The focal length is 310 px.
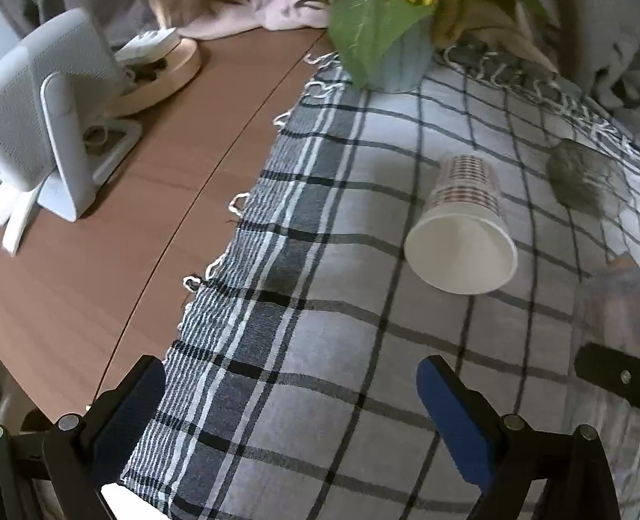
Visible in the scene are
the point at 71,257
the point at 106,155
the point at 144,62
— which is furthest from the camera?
the point at 144,62

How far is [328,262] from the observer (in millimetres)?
223

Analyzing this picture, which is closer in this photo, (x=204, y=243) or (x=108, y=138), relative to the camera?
(x=204, y=243)

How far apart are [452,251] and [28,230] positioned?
1.444 ft

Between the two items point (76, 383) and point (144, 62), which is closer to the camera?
point (76, 383)

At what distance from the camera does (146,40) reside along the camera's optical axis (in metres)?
0.316

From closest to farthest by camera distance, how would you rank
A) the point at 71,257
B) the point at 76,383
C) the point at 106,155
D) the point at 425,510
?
the point at 425,510 < the point at 76,383 < the point at 71,257 < the point at 106,155

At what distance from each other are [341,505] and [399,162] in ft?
0.903

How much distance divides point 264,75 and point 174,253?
264 millimetres

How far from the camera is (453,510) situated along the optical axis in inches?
5.72

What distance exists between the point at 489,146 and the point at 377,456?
1.017ft

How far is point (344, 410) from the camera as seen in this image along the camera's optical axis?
0.180m

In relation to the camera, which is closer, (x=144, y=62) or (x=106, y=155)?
(x=106, y=155)

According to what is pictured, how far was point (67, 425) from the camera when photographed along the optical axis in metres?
0.053

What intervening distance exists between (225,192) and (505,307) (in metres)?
0.252

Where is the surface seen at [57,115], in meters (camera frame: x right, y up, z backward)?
(-0.212, 0.124, -0.164)

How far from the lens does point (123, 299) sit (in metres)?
0.215

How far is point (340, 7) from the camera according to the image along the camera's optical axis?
0.628 feet

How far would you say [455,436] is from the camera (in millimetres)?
76

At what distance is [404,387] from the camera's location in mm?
186

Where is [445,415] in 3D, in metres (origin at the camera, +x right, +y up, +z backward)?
(0.041, -0.048, -0.083)

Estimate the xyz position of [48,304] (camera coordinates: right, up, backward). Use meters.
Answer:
(-0.260, -0.042, -0.210)

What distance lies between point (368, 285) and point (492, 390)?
12.2 cm
